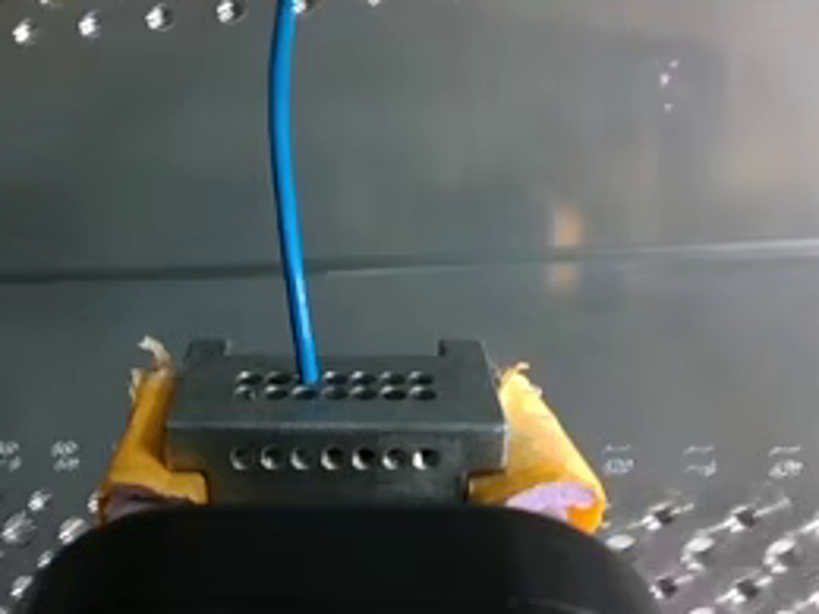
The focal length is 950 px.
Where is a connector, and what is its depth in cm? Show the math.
Pixel: (338, 410)
Edge pixels: (168, 421), (502, 421)
Size in pixels = 502 - 168 = 334 px
True size ≈ 4.0 cm
Depth = focal length × true size / size in pixels = 950 × 4.0 / 334 = 11.4 cm
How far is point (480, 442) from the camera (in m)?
0.112
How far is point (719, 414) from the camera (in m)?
0.238
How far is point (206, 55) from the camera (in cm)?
25.2
